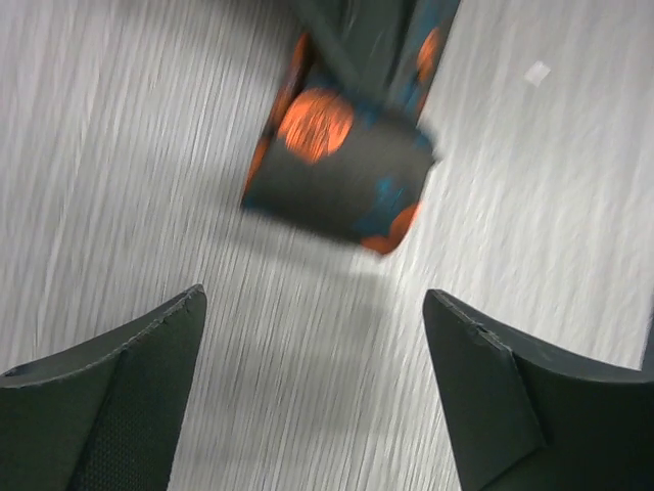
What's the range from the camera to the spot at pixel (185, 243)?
6 inches
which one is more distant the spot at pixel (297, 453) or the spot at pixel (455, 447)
the spot at pixel (297, 453)
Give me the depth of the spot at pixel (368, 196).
6 inches
